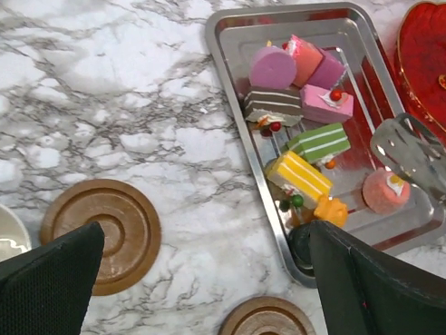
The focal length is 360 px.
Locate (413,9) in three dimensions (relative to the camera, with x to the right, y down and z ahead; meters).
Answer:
(0.274, -0.226, 0.516)

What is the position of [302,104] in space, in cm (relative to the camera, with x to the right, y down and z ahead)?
(9.3, -7.3, 42.1)

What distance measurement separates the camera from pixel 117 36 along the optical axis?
407mm

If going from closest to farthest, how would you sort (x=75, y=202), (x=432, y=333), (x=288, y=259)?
(x=432, y=333) → (x=75, y=202) → (x=288, y=259)

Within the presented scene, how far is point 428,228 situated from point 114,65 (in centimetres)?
43.3

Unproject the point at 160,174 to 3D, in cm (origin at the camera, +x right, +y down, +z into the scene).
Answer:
(-6.6, 0.8, 37.4)

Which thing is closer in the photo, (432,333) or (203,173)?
(432,333)

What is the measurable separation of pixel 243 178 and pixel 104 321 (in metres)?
0.20

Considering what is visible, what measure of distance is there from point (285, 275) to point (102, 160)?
22.8 cm

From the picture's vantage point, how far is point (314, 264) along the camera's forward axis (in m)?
0.14

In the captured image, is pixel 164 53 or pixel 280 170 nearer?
pixel 280 170

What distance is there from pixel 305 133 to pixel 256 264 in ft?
0.51

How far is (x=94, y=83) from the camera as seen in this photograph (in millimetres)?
382

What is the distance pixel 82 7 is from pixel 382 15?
0.43 m

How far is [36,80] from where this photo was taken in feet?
1.20

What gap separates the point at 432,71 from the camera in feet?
1.77

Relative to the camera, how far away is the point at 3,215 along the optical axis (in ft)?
0.81

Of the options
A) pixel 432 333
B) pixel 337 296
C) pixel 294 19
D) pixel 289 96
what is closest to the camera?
pixel 432 333

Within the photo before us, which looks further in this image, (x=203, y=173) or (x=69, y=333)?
(x=203, y=173)

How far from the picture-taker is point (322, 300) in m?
0.13

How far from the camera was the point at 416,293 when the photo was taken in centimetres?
7.1

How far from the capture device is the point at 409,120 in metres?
0.32

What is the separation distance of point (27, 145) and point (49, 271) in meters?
0.28
